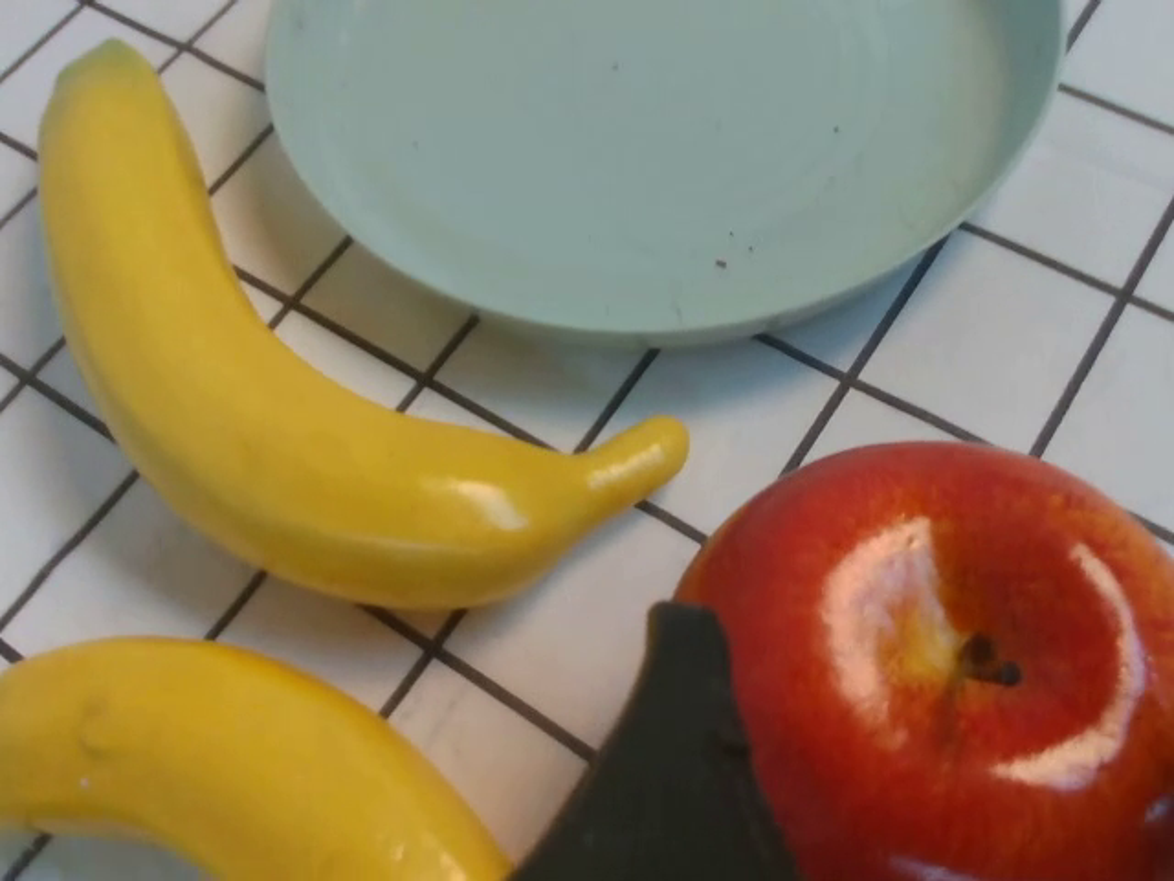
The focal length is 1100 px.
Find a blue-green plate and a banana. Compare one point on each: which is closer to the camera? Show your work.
Blue-green plate: at (642, 173), depth ≈ 25.6 cm
Banana: at (364, 503), depth ≈ 19.2 cm
Comparison: 19.2 < 25.6
Closer to the camera: banana
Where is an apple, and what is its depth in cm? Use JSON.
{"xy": [947, 619], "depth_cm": 13.8}
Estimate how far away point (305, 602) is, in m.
0.221
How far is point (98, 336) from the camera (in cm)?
21.2
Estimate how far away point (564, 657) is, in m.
0.210
